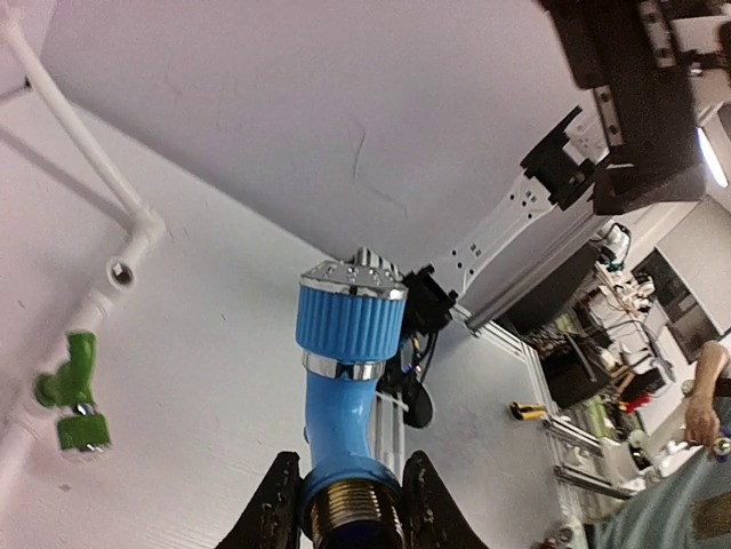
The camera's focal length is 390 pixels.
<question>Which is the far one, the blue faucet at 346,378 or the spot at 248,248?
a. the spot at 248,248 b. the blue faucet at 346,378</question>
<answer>a</answer>
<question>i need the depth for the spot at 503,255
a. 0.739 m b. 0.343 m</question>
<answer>a</answer>
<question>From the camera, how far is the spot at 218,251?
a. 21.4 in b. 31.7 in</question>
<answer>a</answer>
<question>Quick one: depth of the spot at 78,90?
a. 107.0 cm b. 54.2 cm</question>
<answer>b</answer>
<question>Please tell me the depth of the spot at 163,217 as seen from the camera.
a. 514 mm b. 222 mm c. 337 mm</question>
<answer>a</answer>
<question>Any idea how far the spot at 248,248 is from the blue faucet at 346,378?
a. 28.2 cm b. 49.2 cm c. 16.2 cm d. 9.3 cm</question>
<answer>b</answer>
